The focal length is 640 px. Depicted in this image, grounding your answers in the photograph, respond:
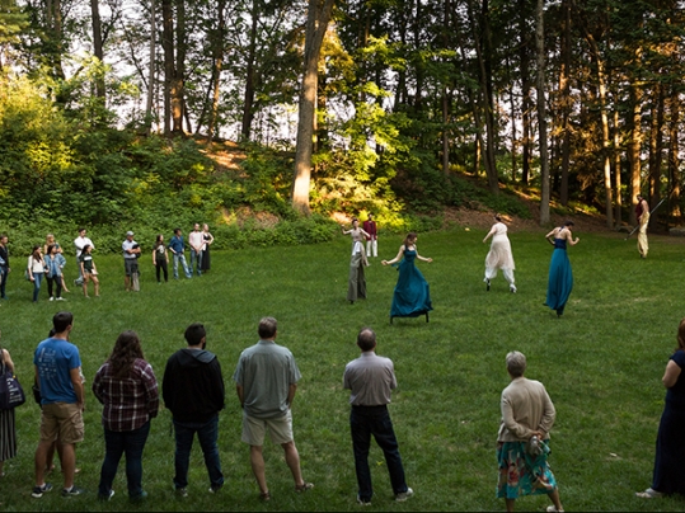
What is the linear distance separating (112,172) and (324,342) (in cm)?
2182

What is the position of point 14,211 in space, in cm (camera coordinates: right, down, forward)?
(-1371, -189, 2717)

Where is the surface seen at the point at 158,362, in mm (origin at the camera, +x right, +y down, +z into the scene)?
(-3263, 1880, 11454)

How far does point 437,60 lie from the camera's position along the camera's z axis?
3926cm

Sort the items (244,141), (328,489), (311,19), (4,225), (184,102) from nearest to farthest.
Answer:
(328,489)
(4,225)
(311,19)
(244,141)
(184,102)

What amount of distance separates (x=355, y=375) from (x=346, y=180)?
29.0m

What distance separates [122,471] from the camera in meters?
7.22

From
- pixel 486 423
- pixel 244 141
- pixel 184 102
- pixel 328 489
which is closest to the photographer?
pixel 328 489

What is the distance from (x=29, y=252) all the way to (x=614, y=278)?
20925 mm

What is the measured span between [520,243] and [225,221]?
1385cm

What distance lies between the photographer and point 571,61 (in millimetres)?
37042

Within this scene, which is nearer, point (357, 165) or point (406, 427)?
point (406, 427)

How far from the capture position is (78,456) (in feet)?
25.1

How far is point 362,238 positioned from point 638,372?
27.9 ft

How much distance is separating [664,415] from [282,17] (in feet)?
136

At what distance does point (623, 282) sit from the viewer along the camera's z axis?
18.7 metres

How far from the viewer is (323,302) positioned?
16967 mm

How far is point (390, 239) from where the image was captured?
3157cm

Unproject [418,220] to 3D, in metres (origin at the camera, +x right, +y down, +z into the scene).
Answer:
(4.22, -2.00, 35.39)

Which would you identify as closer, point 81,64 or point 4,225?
point 4,225

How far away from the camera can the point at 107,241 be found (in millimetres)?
26189

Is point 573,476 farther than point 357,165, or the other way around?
point 357,165

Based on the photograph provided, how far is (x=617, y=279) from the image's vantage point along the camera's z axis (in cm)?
1919
